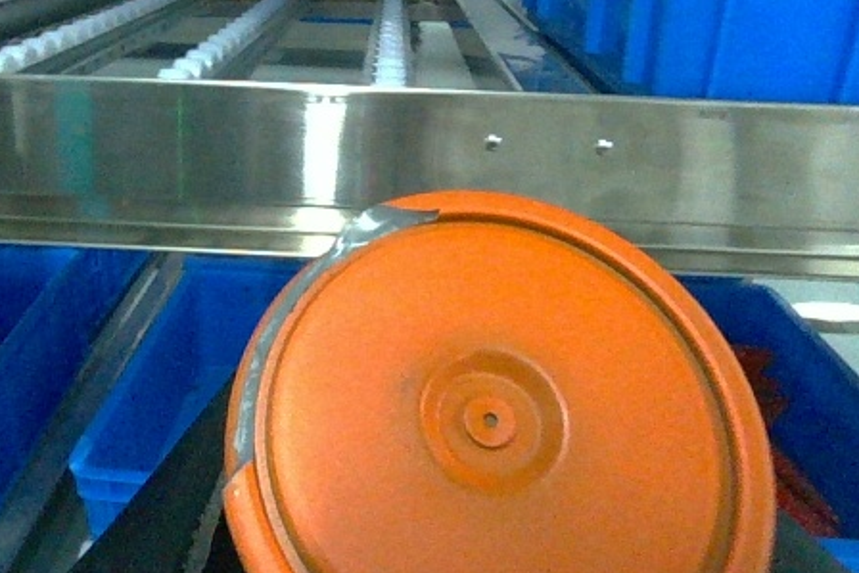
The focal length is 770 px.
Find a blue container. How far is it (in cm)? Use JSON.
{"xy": [186, 357], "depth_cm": 101.1}
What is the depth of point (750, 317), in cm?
102.5
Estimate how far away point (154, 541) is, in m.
0.063
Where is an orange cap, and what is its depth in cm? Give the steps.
Position in the image: (497, 443)
Opposite edges: (229, 422), (762, 422)
Size in the image = 762 - 229 = 533 px
Real size ≈ 4.5 cm
Distance from the camera = focal length · real size / size in the image = 770 · 4.5 / 533 = 6.5 cm
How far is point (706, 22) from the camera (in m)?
0.380
